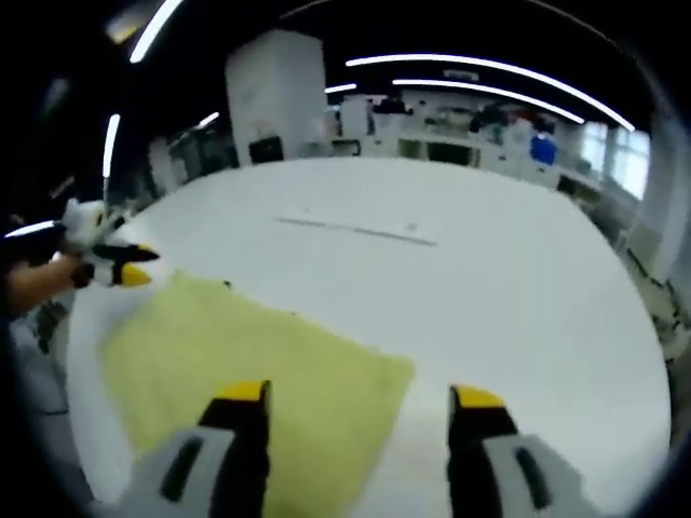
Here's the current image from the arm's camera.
### I'd like the distance from the camera to point <463, 113>. Use m. Roughly is fine.
4.0 meters

### Not the pixel distance, the real one: how far is the garment at <249, 362> from point <452, 98>, in m? Roughly is fine.
6.6 meters

### What's the 3D distance point <181, 163> to point <380, 234>, in m? Roughly is fine.
6.1 meters

### Checking: how far is the strip at <356, 229> from my camera right now, in m? Roughly is fine.
0.3 meters

### Who's closer to the camera, point <316, 147> or the garment at <249, 362>?
the garment at <249, 362>

### Could you estimate how far point <251, 393> is from the camera, in m? Roughly is fine.
0.1 meters

### What's the camera depth reading for point <220, 122>, in m? Roughly is fine.
3.4 meters

### Between point <220, 122> and the strip at <356, 229>, what's the distance, in m? Roughly is fine.
5.4 meters

